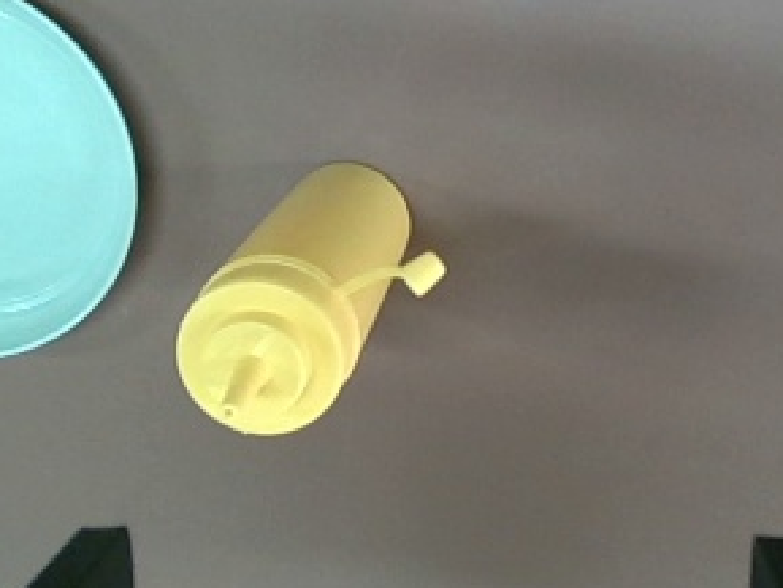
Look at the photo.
<question>gripper aperture needed for the yellow squeeze bottle at pixel (x=272, y=340)? A rough figure will do.</question>
<answer>0.06 m.</answer>
<question>From this vantage point, how far off is the yellow squeeze bottle at pixel (x=272, y=340)? A rough figure will do.</question>
<answer>0.37 m.</answer>
